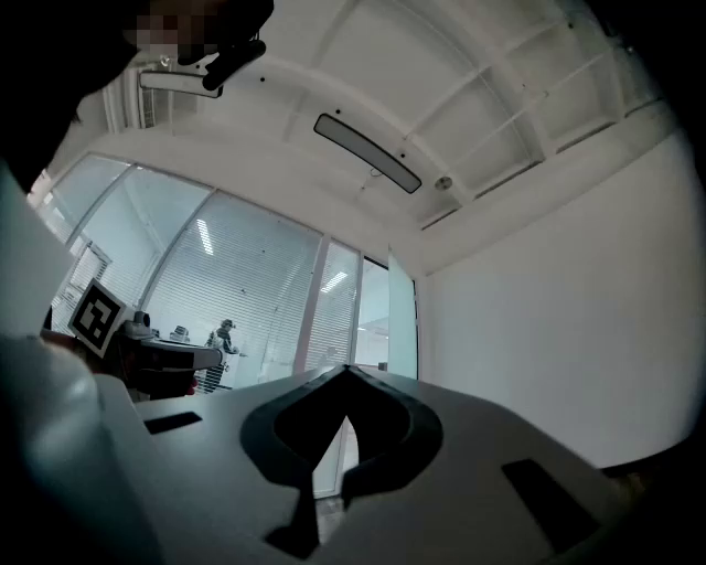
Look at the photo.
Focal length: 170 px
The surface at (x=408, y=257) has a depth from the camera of 2.38 metres.
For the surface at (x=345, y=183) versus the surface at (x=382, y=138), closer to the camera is the surface at (x=382, y=138).
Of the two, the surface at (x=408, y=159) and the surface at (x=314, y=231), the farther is the surface at (x=408, y=159).
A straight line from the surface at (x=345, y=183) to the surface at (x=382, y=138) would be 0.81 metres long.
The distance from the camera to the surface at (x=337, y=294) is 1.52 metres.
